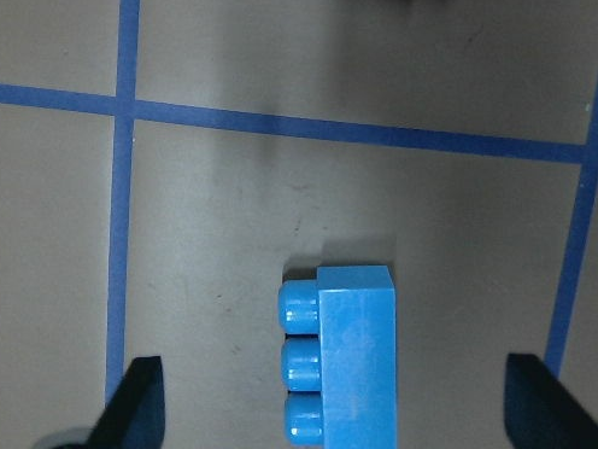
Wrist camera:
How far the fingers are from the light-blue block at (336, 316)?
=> Close to 11.7 centimeters.
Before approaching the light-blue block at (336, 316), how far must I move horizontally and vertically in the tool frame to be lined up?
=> Move the gripper 0.8 centimeters right and 3.2 centimeters down.
